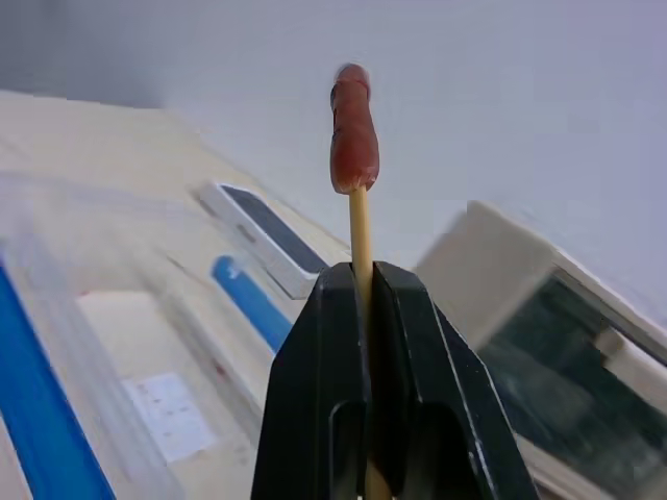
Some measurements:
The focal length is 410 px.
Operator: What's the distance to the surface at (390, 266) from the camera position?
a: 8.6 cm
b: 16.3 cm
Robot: a
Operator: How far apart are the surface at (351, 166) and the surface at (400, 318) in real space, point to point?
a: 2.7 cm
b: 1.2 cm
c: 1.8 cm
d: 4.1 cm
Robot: d
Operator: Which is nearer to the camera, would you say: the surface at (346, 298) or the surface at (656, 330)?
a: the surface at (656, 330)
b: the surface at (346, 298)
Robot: b
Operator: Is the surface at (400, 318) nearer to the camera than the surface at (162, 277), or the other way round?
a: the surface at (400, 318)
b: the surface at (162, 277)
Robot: a
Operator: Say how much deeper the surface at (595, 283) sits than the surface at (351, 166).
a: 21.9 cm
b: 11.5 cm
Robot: a
